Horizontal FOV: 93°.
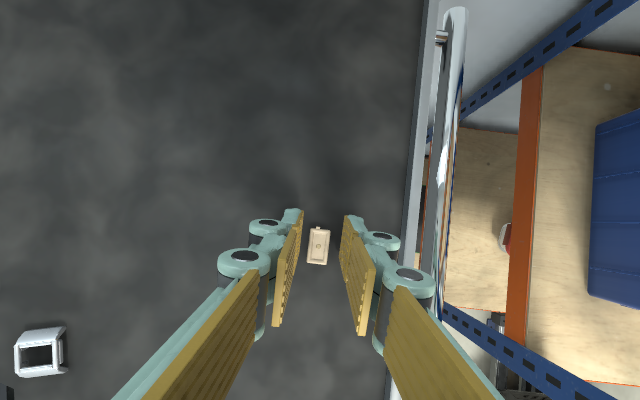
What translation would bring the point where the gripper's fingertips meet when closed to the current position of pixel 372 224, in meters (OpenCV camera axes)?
(0.038, -0.011, 0.034)

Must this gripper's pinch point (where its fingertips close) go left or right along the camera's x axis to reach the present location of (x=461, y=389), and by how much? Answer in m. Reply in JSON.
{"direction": "right", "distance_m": 0.032}

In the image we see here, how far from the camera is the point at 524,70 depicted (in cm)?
45.5

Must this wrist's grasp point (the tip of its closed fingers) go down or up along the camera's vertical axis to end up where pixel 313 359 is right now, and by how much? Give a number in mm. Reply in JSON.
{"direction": "down", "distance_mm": 87}

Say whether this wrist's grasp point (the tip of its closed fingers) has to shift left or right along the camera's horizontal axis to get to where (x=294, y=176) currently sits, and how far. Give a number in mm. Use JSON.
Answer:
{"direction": "left", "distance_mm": 21}

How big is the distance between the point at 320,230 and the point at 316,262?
0.076 feet

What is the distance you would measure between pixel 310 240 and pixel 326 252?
0.01m

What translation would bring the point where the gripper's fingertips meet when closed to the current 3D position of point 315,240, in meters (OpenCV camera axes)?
(-0.004, 0.001, 0.026)

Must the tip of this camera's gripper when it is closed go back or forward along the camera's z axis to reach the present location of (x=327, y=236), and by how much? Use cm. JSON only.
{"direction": "forward", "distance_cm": 2.6}

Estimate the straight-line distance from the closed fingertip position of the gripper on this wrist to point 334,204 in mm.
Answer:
44

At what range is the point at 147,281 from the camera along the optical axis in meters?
0.22

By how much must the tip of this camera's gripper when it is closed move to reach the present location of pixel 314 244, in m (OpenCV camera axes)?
(-0.005, 0.003, 0.026)

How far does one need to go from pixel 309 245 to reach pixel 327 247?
1.3 cm

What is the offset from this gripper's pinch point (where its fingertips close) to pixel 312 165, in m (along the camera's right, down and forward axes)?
(-0.007, -0.055, 0.036)

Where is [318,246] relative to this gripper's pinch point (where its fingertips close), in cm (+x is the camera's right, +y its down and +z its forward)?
(-0.2, 0.5, 2.6)

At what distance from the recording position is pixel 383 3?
246mm

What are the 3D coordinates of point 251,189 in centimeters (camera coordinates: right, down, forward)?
(-5.1, -0.8, 23.0)

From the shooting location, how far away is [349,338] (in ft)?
0.74

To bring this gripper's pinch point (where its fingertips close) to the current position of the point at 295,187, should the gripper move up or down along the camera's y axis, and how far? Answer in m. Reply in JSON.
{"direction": "up", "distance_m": 0.039}

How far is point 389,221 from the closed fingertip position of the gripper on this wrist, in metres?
0.06
